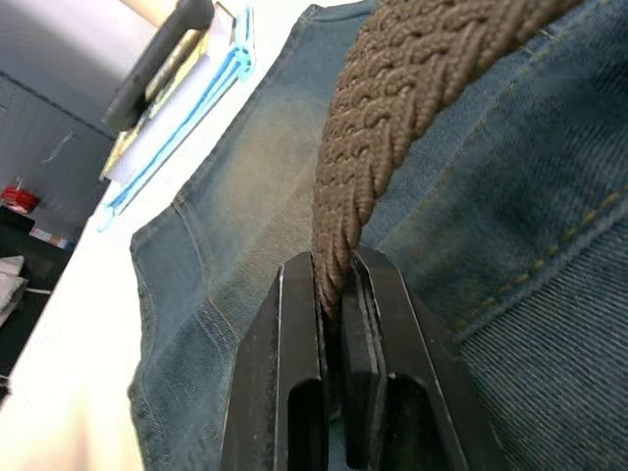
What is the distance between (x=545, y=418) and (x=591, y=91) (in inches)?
3.18

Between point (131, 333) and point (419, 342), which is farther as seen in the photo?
point (131, 333)

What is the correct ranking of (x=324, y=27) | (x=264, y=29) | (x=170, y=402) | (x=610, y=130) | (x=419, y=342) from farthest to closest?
(x=264, y=29) → (x=324, y=27) → (x=170, y=402) → (x=610, y=130) → (x=419, y=342)

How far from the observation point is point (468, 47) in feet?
0.19

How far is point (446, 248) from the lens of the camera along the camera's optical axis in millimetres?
110

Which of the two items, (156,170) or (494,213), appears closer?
(494,213)

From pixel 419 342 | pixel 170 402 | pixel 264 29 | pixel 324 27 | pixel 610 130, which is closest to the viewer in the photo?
pixel 419 342

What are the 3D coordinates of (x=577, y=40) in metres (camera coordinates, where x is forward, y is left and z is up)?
(0.105, -0.074, 0.053)

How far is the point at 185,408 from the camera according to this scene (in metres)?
0.18

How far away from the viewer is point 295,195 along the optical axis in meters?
0.20

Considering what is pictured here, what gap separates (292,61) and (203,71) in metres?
0.19

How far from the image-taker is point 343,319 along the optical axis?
6.7cm

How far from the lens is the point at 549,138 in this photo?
99 mm

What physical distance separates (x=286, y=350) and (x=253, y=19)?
0.52m

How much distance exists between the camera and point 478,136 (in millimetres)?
116

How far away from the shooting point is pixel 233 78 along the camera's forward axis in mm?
411

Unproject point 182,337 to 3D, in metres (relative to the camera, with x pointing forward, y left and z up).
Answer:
(0.210, 0.071, -0.058)

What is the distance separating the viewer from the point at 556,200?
0.09 metres

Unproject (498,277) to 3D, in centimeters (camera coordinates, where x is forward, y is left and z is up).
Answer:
(9.6, -4.7, -1.1)

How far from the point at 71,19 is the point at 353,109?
0.98m

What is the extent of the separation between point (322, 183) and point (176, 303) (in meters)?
0.20

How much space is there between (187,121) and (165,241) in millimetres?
194

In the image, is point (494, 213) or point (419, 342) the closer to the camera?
point (419, 342)
